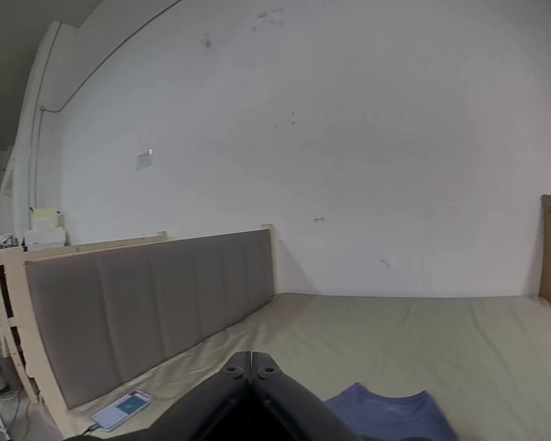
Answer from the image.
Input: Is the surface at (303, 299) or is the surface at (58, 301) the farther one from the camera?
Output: the surface at (303, 299)
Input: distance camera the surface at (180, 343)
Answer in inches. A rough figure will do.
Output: 26 inches
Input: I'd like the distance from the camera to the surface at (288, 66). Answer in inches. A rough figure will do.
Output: 52 inches
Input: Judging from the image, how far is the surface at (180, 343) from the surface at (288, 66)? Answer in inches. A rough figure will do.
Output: 60 inches
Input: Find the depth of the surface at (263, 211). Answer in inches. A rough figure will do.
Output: 55 inches
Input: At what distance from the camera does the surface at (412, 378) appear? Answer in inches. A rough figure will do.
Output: 18 inches
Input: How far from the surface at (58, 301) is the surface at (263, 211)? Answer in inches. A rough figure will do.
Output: 45 inches
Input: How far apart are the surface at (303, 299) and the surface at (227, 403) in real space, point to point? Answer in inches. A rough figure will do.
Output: 47 inches
